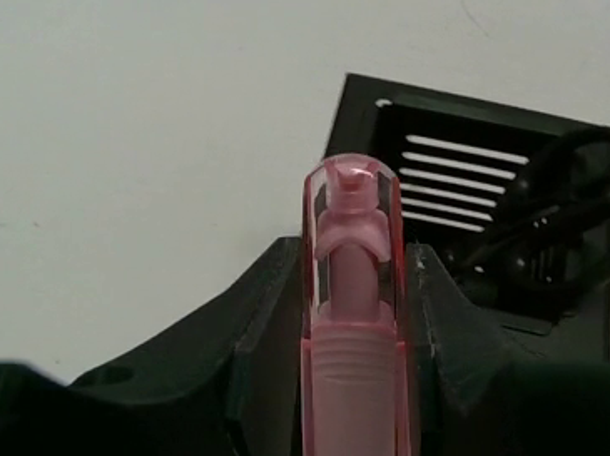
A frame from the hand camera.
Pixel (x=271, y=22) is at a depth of 444 mm.
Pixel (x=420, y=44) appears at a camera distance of 434 mm.
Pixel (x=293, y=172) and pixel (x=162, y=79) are 109 mm apart.
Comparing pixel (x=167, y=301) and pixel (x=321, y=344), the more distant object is pixel (x=167, y=301).
